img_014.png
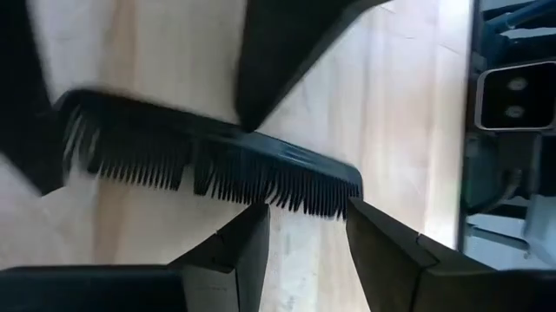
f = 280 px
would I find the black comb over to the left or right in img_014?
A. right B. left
B.
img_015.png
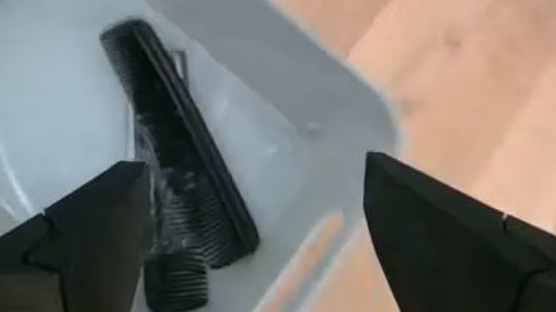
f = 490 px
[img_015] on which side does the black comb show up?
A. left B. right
A.
